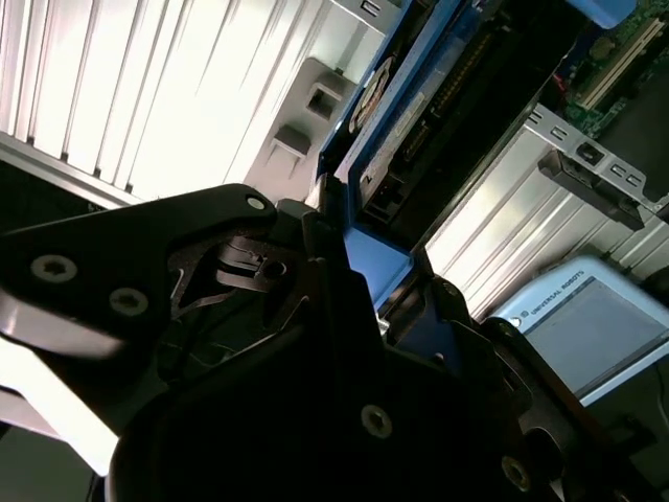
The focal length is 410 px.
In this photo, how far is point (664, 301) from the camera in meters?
0.53

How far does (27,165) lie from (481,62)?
55.5 cm

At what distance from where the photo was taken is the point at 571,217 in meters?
0.49

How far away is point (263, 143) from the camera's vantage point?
0.46m

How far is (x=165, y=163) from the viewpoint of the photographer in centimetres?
48.2

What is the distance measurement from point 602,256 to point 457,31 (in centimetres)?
50.5

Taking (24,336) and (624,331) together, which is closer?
(24,336)

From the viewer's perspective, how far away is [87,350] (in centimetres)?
6.4

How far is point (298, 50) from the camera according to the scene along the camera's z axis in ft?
1.35

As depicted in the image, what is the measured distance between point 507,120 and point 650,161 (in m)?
0.30

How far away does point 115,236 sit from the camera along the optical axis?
0.258ft

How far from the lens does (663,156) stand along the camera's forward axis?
0.32 meters

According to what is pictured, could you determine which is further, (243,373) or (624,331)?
(624,331)

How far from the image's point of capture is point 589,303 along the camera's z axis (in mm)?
521

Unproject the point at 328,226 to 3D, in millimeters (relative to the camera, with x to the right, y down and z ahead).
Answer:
(-1, -6, 119)

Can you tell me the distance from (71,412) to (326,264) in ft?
0.18

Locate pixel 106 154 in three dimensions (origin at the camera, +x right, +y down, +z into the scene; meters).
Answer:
(-0.265, -0.111, 0.480)

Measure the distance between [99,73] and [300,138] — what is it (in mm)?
222

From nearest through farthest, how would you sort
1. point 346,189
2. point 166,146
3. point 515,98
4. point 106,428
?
point 106,428, point 515,98, point 346,189, point 166,146

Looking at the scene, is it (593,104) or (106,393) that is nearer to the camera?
(106,393)

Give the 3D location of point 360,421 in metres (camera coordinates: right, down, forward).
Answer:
(0.004, 0.028, 0.066)

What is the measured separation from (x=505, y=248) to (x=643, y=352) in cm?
25.0

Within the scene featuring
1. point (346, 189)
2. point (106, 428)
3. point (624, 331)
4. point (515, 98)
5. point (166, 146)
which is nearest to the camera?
point (106, 428)
